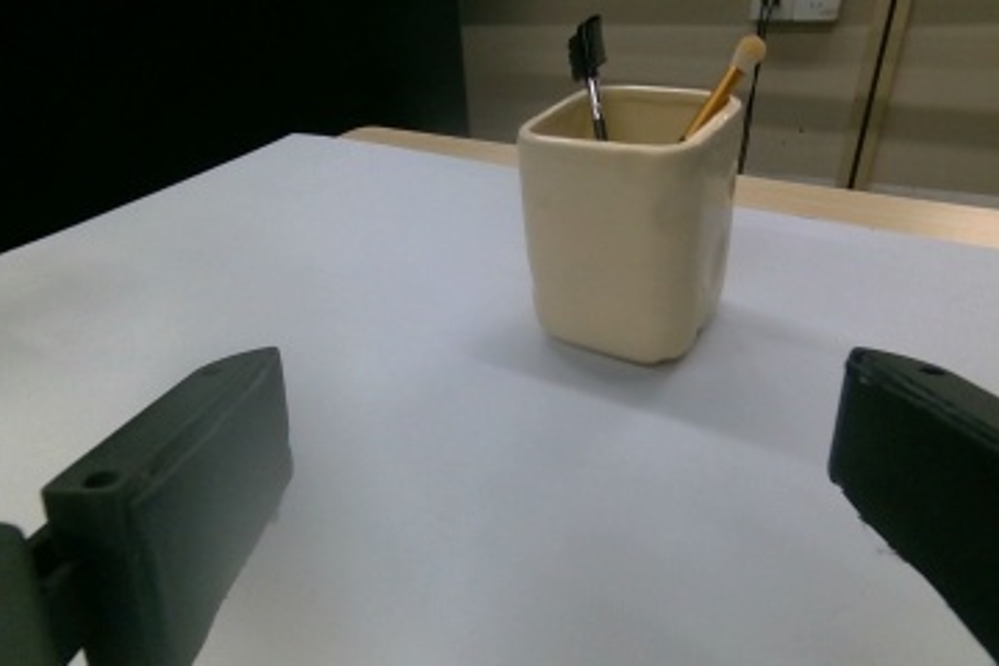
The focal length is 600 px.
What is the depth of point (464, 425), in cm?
27.5
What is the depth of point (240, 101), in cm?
134.2
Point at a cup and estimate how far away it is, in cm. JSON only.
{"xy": [628, 220], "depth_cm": 24.4}
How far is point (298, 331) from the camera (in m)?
0.354
